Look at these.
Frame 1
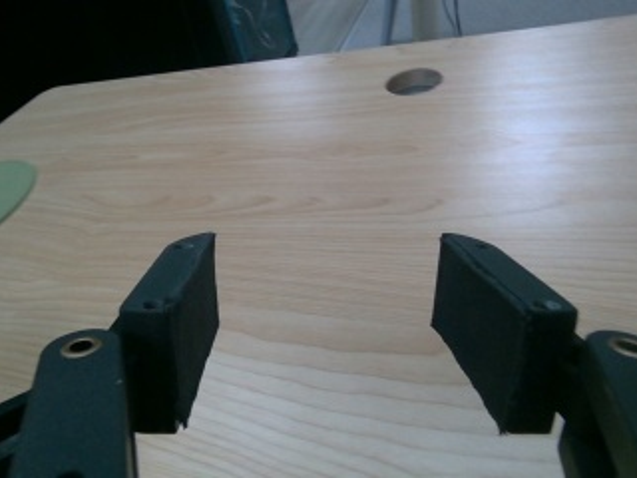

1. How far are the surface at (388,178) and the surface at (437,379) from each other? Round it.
15 cm
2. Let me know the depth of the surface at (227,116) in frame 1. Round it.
42 cm
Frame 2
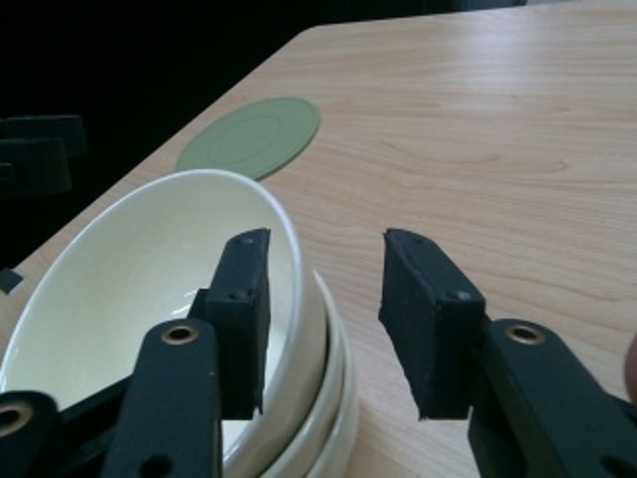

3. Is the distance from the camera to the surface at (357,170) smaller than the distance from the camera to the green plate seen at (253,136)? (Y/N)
Y
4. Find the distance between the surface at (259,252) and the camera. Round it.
9 cm
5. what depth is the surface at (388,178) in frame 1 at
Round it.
30 cm
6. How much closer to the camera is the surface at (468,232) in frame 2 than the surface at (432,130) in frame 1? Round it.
6 cm
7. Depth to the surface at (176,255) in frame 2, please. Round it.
21 cm
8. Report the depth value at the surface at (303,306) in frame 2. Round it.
12 cm
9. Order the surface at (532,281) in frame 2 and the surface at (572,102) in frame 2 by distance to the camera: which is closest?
the surface at (532,281) in frame 2
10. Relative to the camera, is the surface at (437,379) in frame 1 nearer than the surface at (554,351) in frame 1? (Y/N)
N
